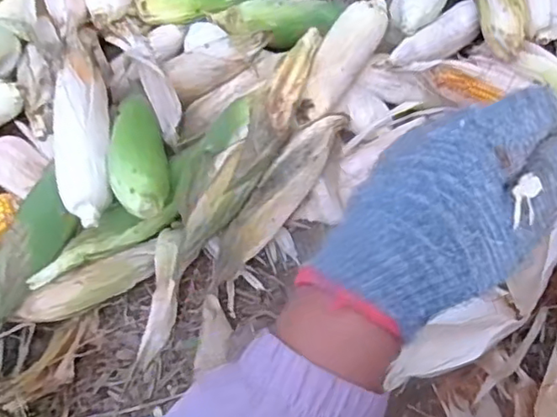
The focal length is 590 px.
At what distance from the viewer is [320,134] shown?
0.790m

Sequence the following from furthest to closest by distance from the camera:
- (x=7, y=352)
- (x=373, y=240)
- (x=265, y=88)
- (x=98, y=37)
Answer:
(x=98, y=37), (x=7, y=352), (x=265, y=88), (x=373, y=240)

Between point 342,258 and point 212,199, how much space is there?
0.533 m

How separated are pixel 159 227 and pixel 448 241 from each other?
647mm

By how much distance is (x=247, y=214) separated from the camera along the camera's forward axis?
0.795m

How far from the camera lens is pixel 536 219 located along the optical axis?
0.801 feet

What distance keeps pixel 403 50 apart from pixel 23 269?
0.579 m

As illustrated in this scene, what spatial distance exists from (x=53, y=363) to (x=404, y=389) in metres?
0.448

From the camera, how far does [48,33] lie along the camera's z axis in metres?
0.931

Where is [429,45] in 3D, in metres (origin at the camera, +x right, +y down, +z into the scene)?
(0.214, -0.229, 0.820)

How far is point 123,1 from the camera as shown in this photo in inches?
37.34

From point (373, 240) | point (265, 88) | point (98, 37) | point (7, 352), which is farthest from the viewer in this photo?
point (98, 37)

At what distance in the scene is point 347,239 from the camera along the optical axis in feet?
0.839

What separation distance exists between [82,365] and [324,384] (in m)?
0.698

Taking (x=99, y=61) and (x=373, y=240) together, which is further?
(x=99, y=61)

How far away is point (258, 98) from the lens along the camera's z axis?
77.0 centimetres

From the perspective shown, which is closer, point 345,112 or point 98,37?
point 345,112

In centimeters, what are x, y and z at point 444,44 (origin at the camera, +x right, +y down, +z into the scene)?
(23.7, -23.3, 82.6)

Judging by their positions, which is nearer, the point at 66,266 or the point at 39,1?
the point at 66,266

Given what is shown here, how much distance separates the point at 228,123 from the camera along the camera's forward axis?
773 mm

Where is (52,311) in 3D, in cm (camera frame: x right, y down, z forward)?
(-29.6, 14.1, 85.3)

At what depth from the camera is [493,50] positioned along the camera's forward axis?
817 millimetres

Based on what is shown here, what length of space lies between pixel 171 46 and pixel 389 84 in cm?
37.0
